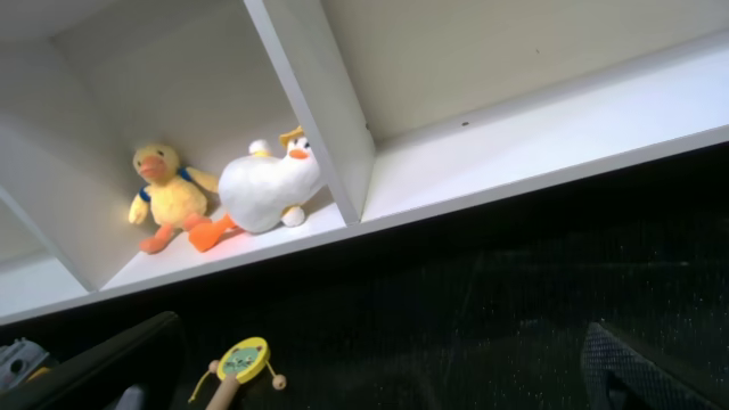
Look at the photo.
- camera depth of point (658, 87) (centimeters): 33.4
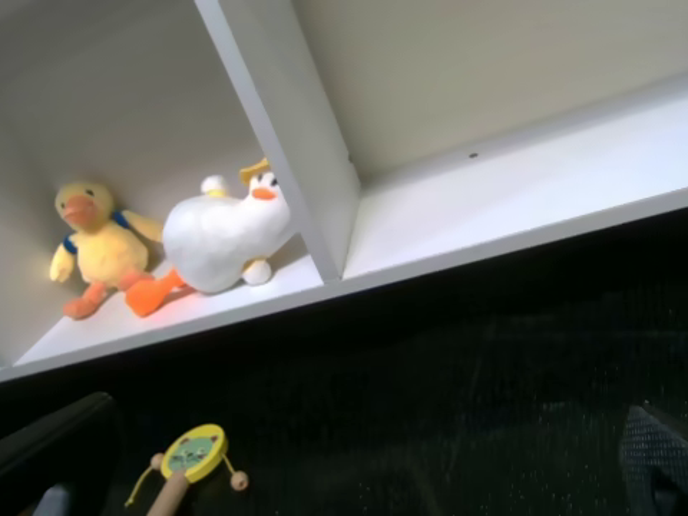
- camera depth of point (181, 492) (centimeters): 31.6
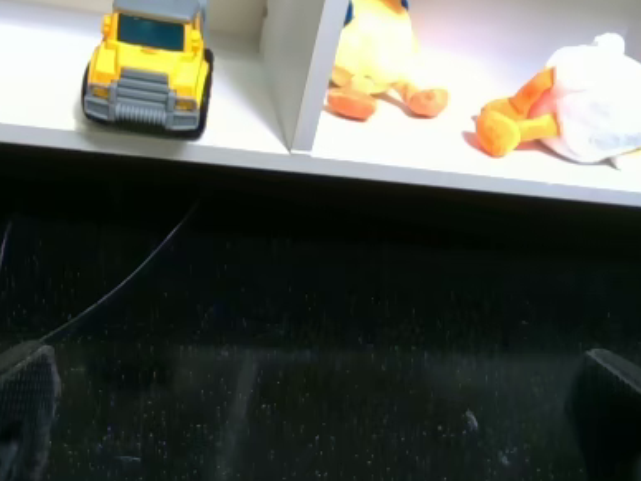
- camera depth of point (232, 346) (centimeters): 29.6
